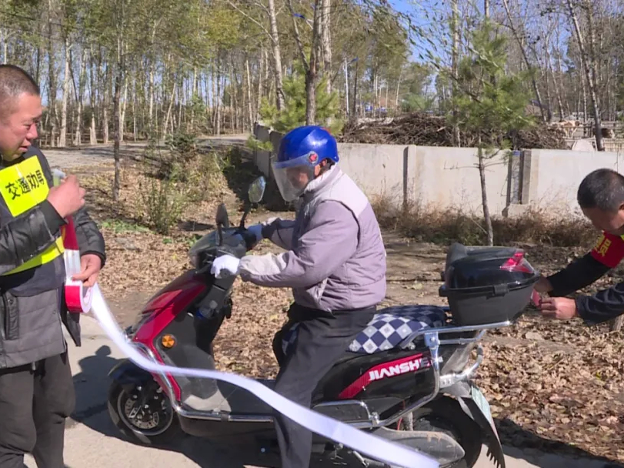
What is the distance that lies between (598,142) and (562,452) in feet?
43.9

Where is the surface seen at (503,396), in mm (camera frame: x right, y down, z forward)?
(1260, 1070, 4347)

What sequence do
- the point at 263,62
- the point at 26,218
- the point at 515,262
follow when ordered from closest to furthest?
1. the point at 26,218
2. the point at 515,262
3. the point at 263,62

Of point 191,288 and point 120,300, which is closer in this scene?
point 191,288

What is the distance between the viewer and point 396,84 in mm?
63743

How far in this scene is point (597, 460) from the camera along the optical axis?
3.55 m

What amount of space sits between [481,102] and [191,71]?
2596 centimetres

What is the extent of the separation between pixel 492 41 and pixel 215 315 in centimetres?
616

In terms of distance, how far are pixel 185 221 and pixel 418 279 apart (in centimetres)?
549

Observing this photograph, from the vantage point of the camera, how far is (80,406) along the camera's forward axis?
4.34m

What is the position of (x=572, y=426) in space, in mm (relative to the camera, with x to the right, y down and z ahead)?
(1548, 1139, 3924)

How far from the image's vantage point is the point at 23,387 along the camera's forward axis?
2.63 meters

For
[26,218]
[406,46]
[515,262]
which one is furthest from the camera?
[406,46]

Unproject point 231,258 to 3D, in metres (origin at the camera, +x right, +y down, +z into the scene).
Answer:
(-0.38, 0.11, 3.07)

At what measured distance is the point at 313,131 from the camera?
122 inches

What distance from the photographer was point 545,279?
3.43 m

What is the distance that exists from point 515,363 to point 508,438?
120 cm

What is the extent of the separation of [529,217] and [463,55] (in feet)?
12.0

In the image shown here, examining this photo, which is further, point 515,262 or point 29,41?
point 29,41

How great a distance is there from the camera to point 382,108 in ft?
103

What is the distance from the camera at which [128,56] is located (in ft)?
48.0

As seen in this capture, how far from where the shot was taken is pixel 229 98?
172 feet
